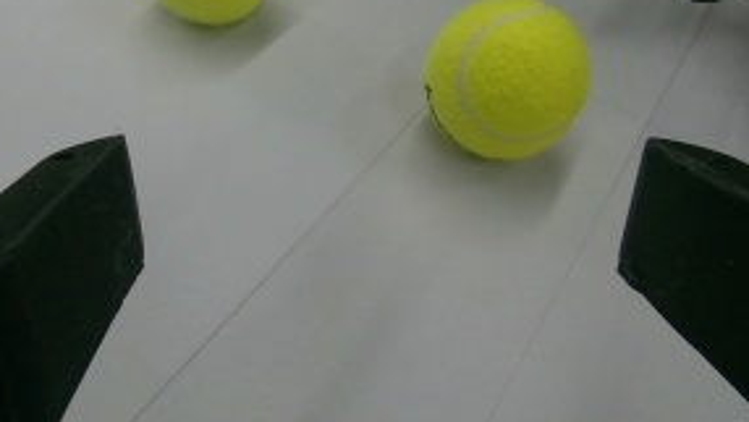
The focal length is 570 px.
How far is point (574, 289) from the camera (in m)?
0.22
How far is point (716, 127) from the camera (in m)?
0.29
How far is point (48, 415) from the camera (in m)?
0.07
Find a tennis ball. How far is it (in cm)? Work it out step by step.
Location: (506, 77)
Edge pixels: (425, 77), (587, 77)
Size in the image = 587 - 425 = 162 px
Physical size ≈ 6.2 cm
Distance = focal length × physical size / size in the image = 570 × 6.2 / 162 = 21.8 cm
